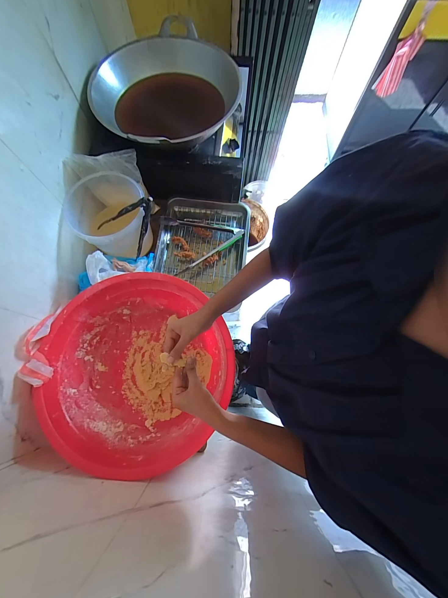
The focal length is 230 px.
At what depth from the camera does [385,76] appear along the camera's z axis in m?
1.207

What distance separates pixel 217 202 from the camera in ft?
2.619

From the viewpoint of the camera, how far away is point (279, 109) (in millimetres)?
1084

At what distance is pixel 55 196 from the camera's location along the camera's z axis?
0.562 m

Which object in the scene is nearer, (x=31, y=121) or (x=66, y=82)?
(x=31, y=121)

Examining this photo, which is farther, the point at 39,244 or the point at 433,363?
the point at 39,244

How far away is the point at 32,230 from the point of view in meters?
0.502

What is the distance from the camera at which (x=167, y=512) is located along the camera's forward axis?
349 mm

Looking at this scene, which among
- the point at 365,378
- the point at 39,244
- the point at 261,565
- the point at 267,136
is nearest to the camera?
the point at 365,378

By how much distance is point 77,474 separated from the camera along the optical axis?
445mm

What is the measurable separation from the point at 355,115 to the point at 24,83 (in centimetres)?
160.0

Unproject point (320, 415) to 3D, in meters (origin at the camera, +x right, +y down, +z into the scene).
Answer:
(0.101, 0.124, 0.239)

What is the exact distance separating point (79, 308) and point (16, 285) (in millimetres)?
121

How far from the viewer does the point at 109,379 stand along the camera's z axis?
0.629 meters

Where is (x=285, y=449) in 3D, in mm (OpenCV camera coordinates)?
(100, 248, 367)

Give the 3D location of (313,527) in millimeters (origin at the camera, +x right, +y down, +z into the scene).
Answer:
(136, 354, 341)

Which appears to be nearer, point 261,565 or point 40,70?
point 261,565

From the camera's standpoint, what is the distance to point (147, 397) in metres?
0.616

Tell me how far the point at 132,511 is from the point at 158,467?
90mm

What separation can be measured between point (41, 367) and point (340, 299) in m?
0.565

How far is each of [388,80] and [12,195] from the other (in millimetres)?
1728

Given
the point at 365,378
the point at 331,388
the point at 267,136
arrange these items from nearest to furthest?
the point at 365,378 < the point at 331,388 < the point at 267,136

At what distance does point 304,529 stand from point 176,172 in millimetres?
851
